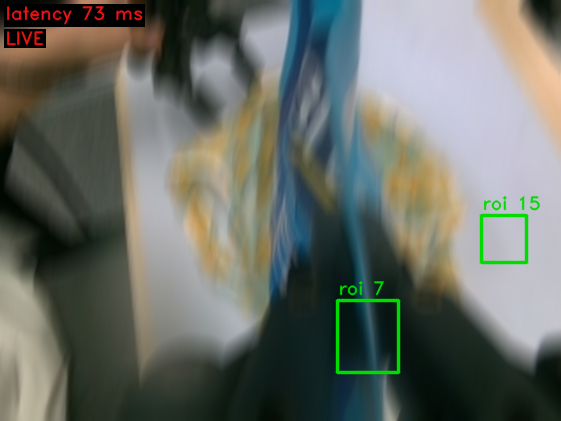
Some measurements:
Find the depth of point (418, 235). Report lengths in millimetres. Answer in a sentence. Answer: The camera is 327 mm from point (418, 235).
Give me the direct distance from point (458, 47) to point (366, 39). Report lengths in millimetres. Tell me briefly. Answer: Roughly 121 mm.
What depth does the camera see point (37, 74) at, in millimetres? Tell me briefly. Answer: Close to 409 mm.
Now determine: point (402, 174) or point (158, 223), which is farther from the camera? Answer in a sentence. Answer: I'd go with point (158, 223).
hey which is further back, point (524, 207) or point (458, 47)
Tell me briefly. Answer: Point (458, 47), by depth.
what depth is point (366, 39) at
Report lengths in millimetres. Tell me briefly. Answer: Estimated at 511 mm.
